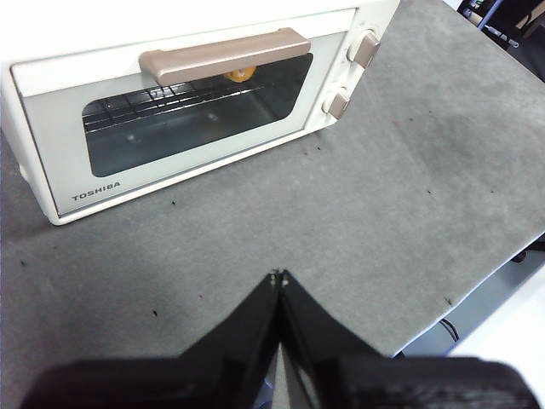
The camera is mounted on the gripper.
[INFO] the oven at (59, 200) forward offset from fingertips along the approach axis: 199 millimetres
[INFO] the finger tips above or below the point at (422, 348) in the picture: Above
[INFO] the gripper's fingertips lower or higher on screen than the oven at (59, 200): Lower
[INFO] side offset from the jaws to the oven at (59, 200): Left 183 millimetres
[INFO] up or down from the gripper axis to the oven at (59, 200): Down
